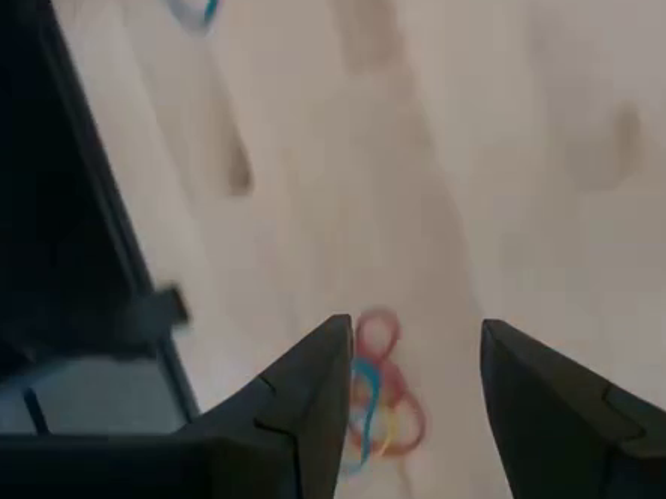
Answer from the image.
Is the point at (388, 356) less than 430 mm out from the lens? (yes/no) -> Yes
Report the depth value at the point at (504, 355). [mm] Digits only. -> 88
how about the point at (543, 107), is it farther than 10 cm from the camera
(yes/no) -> Yes
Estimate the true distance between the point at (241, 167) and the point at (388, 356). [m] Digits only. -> 0.120
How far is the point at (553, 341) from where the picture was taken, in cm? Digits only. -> 19.9
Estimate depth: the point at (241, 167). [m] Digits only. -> 0.250
